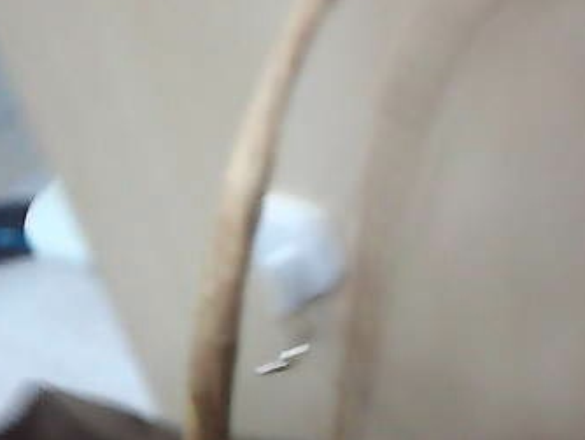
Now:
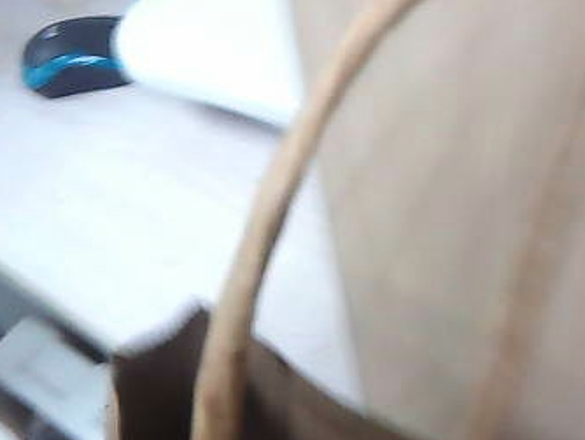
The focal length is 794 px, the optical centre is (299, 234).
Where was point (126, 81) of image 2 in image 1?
[33, 252]
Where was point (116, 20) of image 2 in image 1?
[27, 200]
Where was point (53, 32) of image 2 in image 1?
out of view
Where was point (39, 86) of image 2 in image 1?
out of view
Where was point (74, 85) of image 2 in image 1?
out of view
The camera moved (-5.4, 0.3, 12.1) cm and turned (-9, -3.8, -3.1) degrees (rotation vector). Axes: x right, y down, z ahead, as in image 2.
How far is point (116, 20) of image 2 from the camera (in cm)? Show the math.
Same point in image 1: (27, 200)
Lens distortion: small
With the camera's turn undone = (27, 200) rotated by (9, 3.8, 3.1) degrees = (85, 62)
Parallax in y = 62 - 20 = 42 px
Pixels from centre = 62 - 234 = -172 px
Depth = (focal length · move down - pixels from centre · move ahead) / parallax = (794 · 0.3 - (-172) · 12.1) / 42 = (238.2 - (-2081.2)) / 42 = 2319.4 / 42 = 55.2 cm
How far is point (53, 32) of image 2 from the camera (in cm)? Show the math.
Same point in image 1: out of view, so can't triangulate
Estimated depth ≈ 54.5 cm
